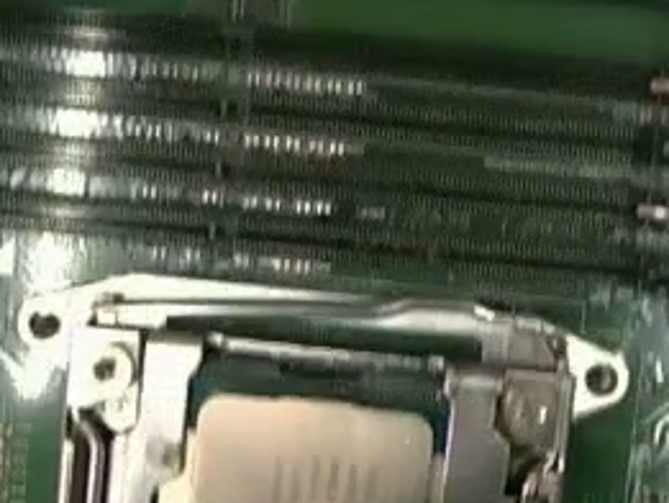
The distance between the camera and the cpu at column 288, row 499 comes out to 17.0 cm.
The z-distance from the camera to pixel column 167, row 429 is 17.0 cm.
From the viewpoint of this photo, pixel column 270, row 127 is 17.0 cm away.
Judging by eye, pixel column 34, row 373 is 17.6 cm from the camera.
Pixel column 293, row 309 is at a depth of 17.3 cm.
The distance between the camera and pixel column 665, row 78 comes out to 16.5 cm.
From the lens, pixel column 119, row 21 is about 16.9 cm away.
